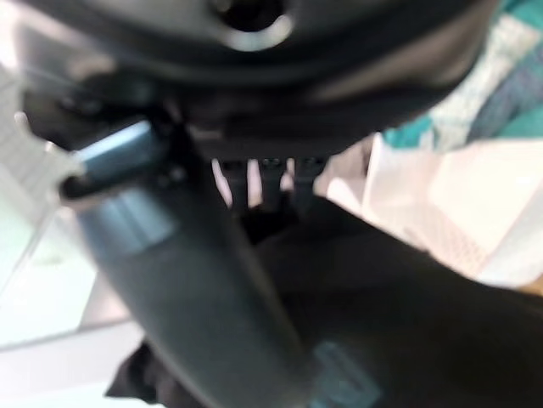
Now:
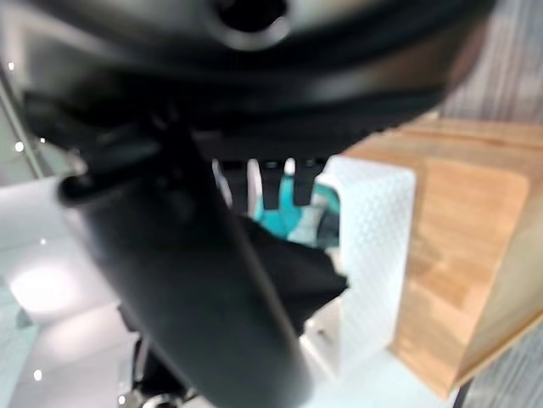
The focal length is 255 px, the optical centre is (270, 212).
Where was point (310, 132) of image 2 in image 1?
on the gripper
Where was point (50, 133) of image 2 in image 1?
on the gripper
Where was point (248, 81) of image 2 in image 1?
on the gripper
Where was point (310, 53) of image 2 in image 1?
on the gripper
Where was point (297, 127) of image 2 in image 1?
on the gripper
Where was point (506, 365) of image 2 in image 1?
out of view
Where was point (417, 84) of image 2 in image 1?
on the gripper
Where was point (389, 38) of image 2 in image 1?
on the gripper
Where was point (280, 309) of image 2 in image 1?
on the gripper
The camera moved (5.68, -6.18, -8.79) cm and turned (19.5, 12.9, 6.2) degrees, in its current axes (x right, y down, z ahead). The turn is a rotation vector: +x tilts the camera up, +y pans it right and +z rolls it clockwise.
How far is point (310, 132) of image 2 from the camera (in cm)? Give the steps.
Match in image 1: it moves with the camera, so can't triangulate
Depth by eye ≈ 7.4 cm
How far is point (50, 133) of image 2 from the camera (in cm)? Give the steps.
Match in image 1: it moves with the camera, so can't triangulate
Depth by eye ≈ 5.6 cm
